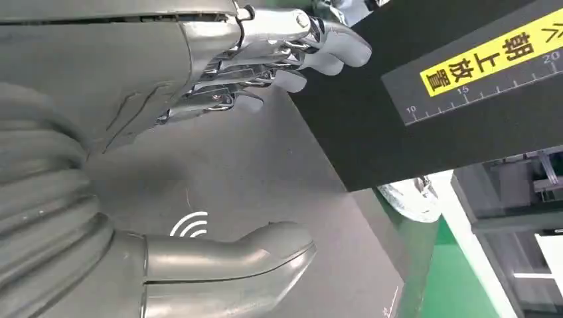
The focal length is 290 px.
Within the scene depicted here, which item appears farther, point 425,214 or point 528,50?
point 425,214

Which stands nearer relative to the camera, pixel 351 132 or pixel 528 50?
pixel 528 50

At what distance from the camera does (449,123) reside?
0.245 m

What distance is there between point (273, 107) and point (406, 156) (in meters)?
0.141

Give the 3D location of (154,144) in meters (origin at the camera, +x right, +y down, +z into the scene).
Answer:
(-0.086, -0.011, 0.197)

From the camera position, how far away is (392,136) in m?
0.279

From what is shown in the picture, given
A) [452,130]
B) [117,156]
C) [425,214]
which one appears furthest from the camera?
[425,214]

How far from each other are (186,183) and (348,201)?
20.3cm

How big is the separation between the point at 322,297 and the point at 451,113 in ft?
0.658

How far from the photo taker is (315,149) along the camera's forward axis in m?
0.325

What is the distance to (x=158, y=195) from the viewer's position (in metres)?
0.191

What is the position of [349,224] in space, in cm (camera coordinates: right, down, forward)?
(7.9, 7.4, 33.2)

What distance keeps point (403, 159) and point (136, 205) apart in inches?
9.42

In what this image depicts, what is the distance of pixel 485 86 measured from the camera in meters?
0.217

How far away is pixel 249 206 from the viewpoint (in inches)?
9.50

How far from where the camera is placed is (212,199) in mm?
219

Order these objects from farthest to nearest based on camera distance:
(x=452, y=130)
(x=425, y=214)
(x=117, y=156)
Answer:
(x=425, y=214)
(x=452, y=130)
(x=117, y=156)

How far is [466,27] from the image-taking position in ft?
0.673

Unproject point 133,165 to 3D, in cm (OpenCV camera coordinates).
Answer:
(-9.5, 0.3, 18.4)

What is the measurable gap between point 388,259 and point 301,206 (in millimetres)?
166

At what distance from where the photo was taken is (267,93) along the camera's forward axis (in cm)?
29.4

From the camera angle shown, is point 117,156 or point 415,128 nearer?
point 117,156

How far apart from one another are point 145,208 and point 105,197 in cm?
2.4
